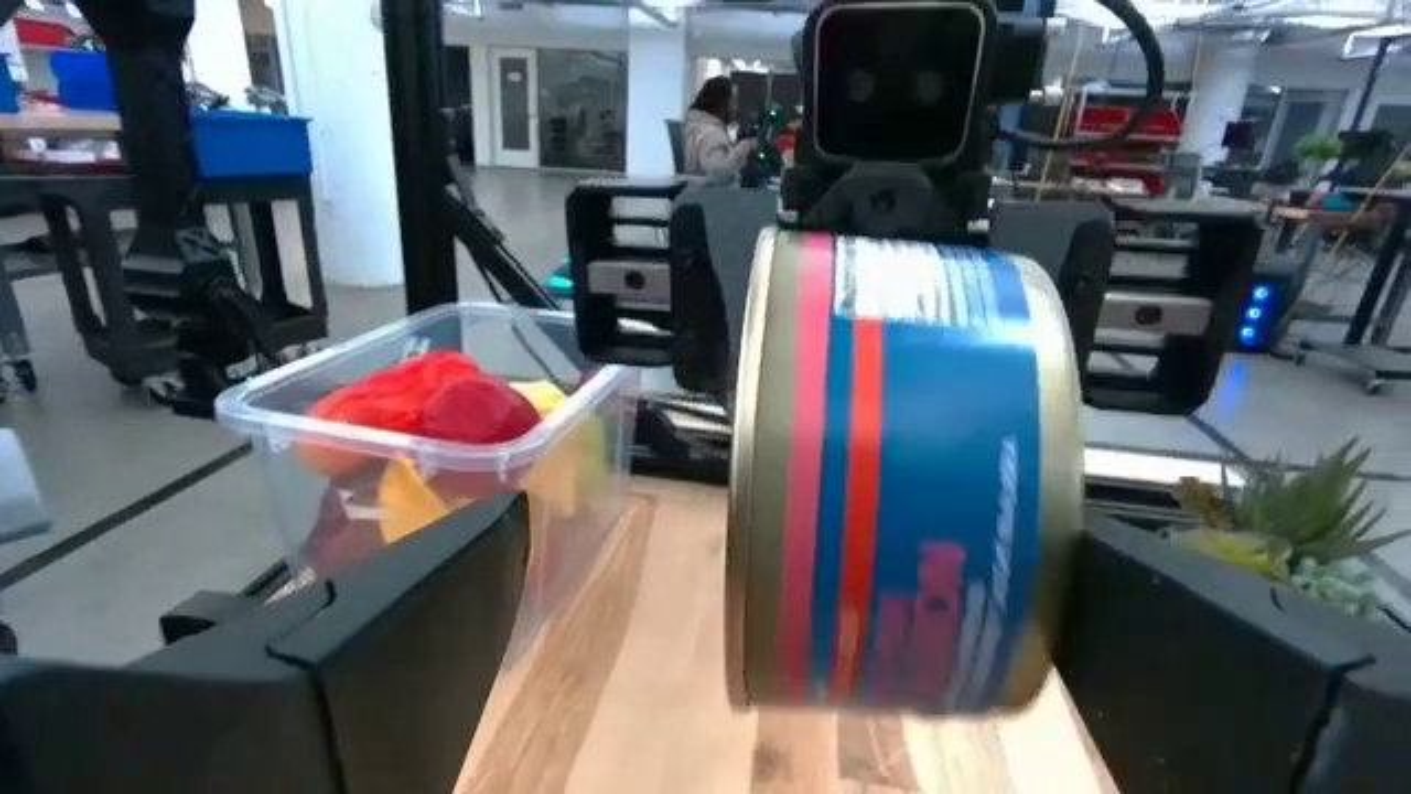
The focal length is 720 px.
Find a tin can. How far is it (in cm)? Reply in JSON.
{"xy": [909, 451], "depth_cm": 8.6}
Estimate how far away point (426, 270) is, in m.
0.608
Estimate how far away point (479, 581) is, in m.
0.088
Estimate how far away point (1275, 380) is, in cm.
375.2
